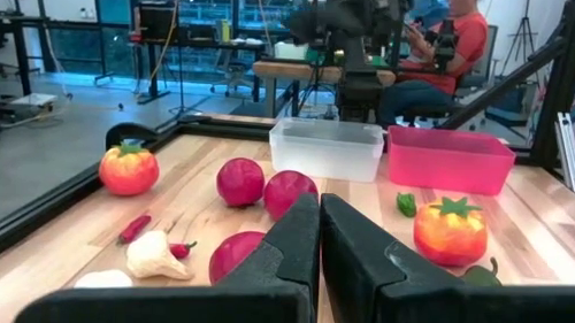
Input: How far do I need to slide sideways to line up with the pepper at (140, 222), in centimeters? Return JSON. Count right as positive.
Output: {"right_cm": -18.2}
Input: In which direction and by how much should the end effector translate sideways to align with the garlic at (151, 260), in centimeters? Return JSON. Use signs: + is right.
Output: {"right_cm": -13.7}
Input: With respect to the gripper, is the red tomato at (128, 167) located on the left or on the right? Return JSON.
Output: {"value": "left"}
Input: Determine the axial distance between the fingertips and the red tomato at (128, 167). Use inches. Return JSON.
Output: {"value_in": 14.1}
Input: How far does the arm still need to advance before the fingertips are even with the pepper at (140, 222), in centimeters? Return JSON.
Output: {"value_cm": 28.9}
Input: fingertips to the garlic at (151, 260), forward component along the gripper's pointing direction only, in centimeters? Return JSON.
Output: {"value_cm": 19.7}
